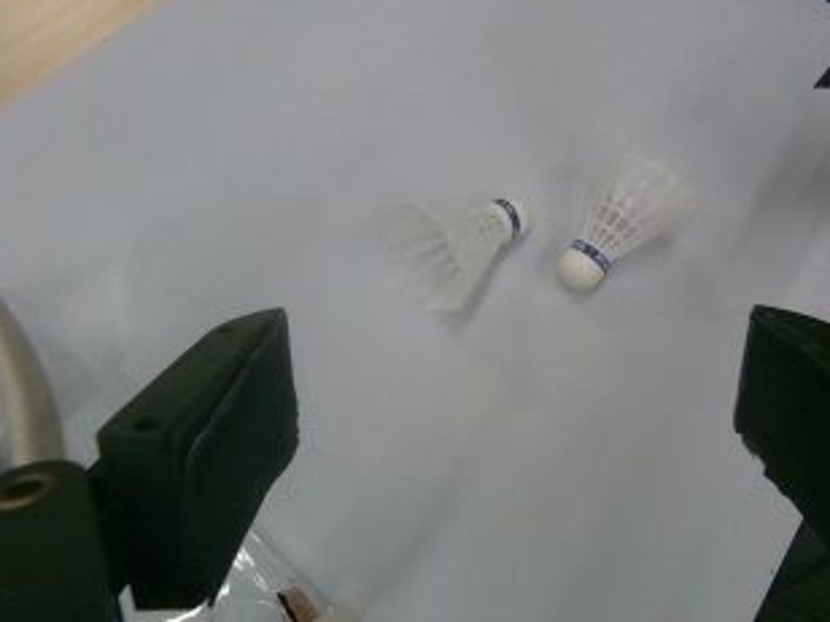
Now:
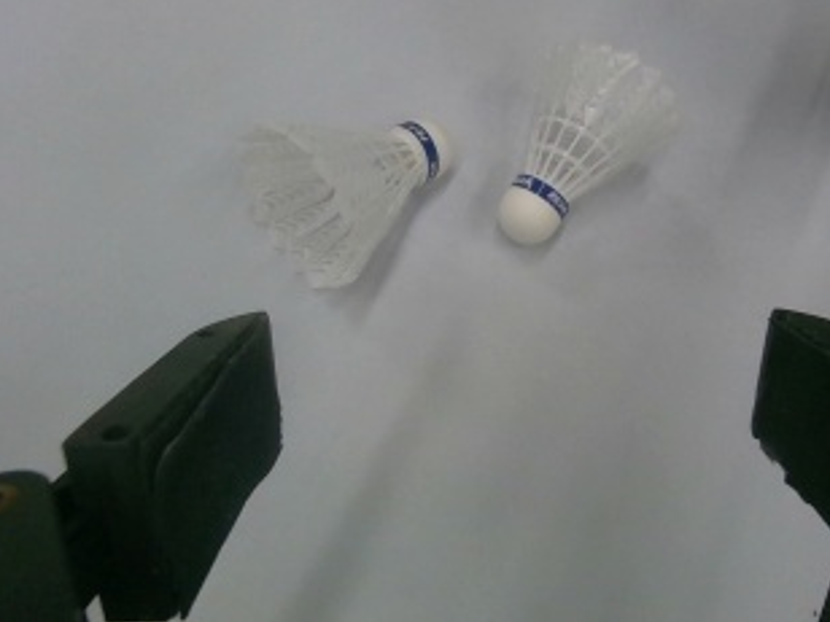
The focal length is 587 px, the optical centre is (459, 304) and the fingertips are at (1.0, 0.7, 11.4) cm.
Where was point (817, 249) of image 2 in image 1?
[803, 302]
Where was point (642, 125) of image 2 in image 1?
[666, 211]
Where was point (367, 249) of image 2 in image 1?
[469, 287]
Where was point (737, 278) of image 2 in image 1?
[737, 321]
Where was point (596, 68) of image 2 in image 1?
[635, 171]
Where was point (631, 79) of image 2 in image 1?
[659, 180]
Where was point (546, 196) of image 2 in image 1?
[594, 257]
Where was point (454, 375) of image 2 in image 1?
[520, 380]
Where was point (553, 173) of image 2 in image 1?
[600, 241]
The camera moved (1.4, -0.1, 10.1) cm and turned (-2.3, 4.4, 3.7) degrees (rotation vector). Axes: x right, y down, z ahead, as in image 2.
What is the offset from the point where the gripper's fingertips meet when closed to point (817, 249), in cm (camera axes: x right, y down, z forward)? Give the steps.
Same point in image 1: (803, 302)
Lens distortion: small
With the camera's turn undone = (803, 302) rotated by (2.3, -4.4, -3.7) degrees = (744, 259)
Parallax in x = 744 − 817 = -73 px
Pixels from centre = 744 − 459 = 285 px
Depth = (focal length × move right − pixels from centre × move ahead) / parallax = (587 × 1.4 − 285 × 10.1) / (-73) = (821.8 − 2878.5) / (-73) = -2056.7 / (-73) = 28.2 cm
Right of the camera ≈ 17.4 cm
Down from the camera ≈ -2.7 cm
From the fingertips = (right, down, depth) − fingertips = (17.4, -2.7, 28.2) − (1.0, 0.7, 11.4) = (16.4, -3.4, 16.8) cm
Between the fingers? no
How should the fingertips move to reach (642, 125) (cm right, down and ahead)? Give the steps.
Same point in image 1: (666, 211)
Lens distortion: small
With the camera's turn undone = (666, 211) rotated by (2.3, -4.4, -3.7) degrees = (611, 178)
Parallax in y = 178 − 125 = 53 px
Pixels from centre = 178 − 304 = -126 px
Depth = (focal length × move down − pixels from centre × move ahead) / parallax = (587 × (-0.1) − (-126) × 10.1) / 53 = (-58.7 − (-1272.6)) / 53 = 1213.9 / 53 = 22.9 cm
Right of the camera = (x − centre x) × depth / focal length = (642 − 459) × 22.9 / 587 = 7.1 cm
Down from the camera = (y − centre y) × depth / focal length = (125 − 304) × 22.9 / 587 = -7.0 cm
From the fingertips = (right, down, depth) − fingertips = (7.1, -7.0, 22.9) − (1.0, 0.7, 11.4) = (6.1, -7.7, 11.5) cm
Between the fingers? no
